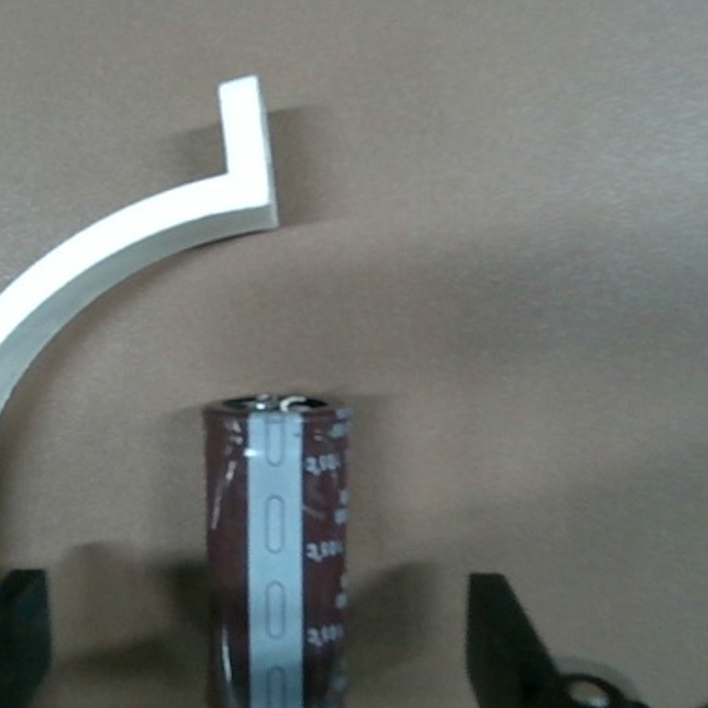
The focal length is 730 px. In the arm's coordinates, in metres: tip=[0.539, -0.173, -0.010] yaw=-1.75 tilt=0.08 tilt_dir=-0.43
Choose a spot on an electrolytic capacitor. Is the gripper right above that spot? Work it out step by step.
Electrolytic capacitor: pixel (279, 566)
Spot straight below the gripper: (257, 614)
Error right in the picture ≈ 0.006 m
Error up in the picture ≈ 0.021 m
Picture right, in the arm's axes = (cos(yaw), sin(yaw)) = (cos(-1.75), sin(-1.75)) = (-0.178, -0.984)
Picture up, in the arm's axes = (-sin(yaw), cos(yaw)) = (0.984, -0.178)
Move = error right * picture right + error up * picture up = 0.006 * (-0.178, -0.984) + 0.021 * (0.984, -0.178) = (0.020, -0.010) m
New position = tip + move = (0.539, -0.173) + (0.020, -0.010) = (0.559, -0.183) m
Length of the move = sqrt(0.020^2 + (-0.010)^2) = 0.022 m
Lined up (within 0.02 m)? 0.022 >= 0.02, so no
